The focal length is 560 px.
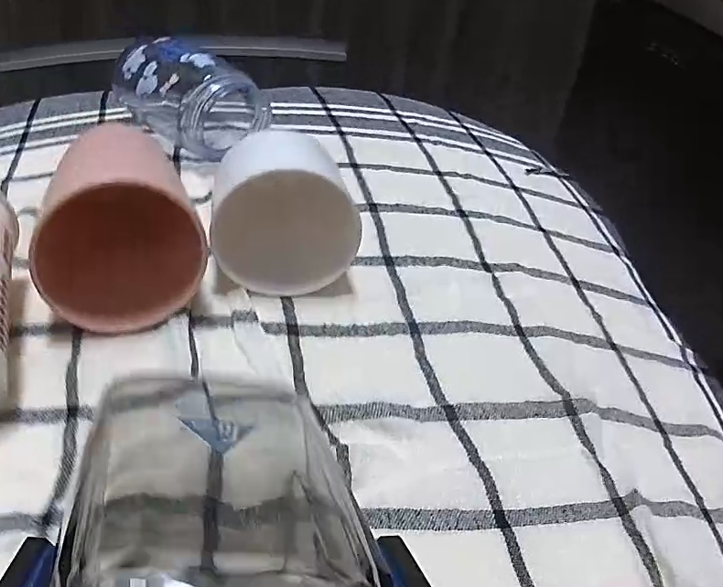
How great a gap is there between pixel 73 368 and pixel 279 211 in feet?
0.360

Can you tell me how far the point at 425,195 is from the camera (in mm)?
368

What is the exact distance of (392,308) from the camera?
27.4 cm

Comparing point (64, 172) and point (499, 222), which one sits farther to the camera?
point (499, 222)

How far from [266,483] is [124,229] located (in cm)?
17.4

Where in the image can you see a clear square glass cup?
[219, 570]

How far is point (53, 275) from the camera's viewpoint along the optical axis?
207mm

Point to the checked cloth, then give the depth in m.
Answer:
(539, 478), 0.211 m

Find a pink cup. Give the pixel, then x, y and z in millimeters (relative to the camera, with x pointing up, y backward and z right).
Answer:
(118,240), at (26, -234, -106)

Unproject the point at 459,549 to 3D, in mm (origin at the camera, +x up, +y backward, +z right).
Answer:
(-86, -180, 38)

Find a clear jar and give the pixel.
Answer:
(191, 90)

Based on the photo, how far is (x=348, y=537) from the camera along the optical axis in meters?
0.094

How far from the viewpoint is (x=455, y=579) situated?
0.171 metres

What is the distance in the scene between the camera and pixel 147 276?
235 millimetres

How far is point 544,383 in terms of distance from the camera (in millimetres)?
253

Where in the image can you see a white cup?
[283, 218]

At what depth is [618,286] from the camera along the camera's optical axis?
33.6 centimetres

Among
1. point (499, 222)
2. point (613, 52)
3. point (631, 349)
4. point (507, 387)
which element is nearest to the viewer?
point (507, 387)

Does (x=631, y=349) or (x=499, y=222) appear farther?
(x=499, y=222)

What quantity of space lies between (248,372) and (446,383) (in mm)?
85

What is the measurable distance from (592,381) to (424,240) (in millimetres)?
123

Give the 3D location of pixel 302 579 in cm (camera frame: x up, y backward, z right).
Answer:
(-4.5, -8.2, -0.8)
